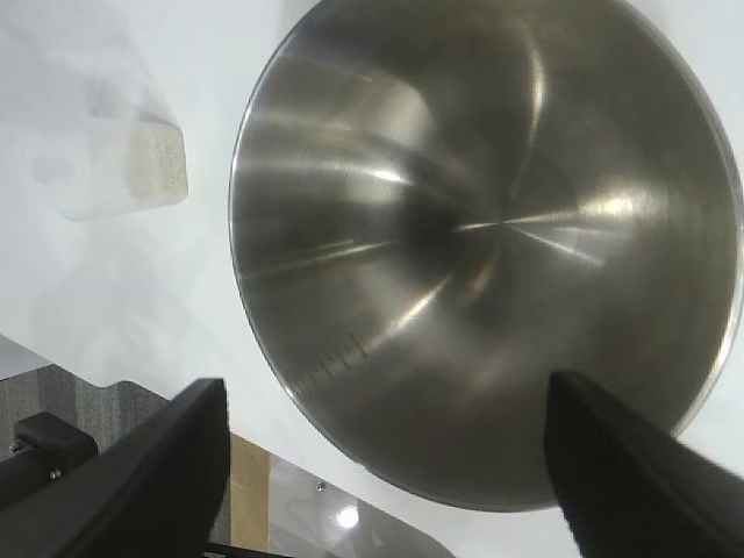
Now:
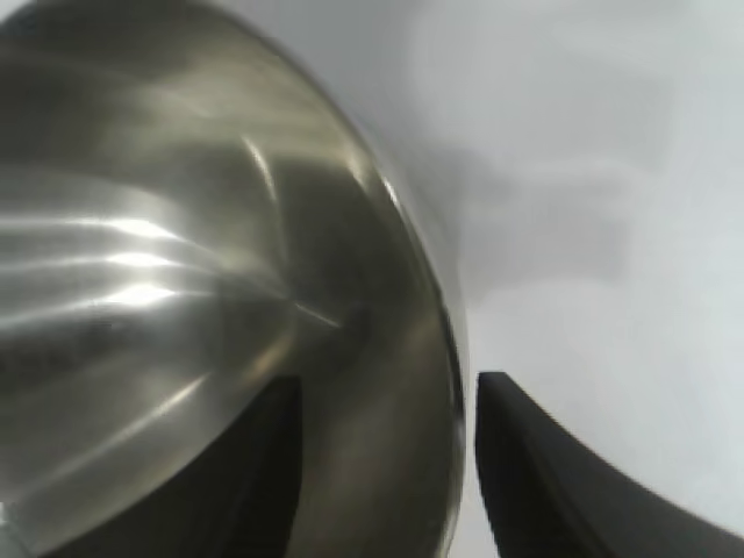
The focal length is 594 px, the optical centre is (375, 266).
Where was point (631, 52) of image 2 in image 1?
out of view
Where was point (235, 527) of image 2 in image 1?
on the gripper
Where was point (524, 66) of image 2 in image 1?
out of view
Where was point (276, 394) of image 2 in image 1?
on the gripper
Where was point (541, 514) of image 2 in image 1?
on the gripper
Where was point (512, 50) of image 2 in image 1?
out of view
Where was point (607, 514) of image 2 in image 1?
on the gripper
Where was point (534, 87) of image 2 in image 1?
out of view
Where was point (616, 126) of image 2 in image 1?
out of view
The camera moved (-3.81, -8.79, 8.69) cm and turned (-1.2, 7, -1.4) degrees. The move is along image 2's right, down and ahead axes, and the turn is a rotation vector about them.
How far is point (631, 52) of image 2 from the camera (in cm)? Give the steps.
Match in image 1: out of view, so can't triangulate
Estimated depth: about 16.8 cm
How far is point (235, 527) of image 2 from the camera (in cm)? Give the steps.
Match in image 1: it moves with the camera, so can't triangulate
Estimated depth: about 7.2 cm
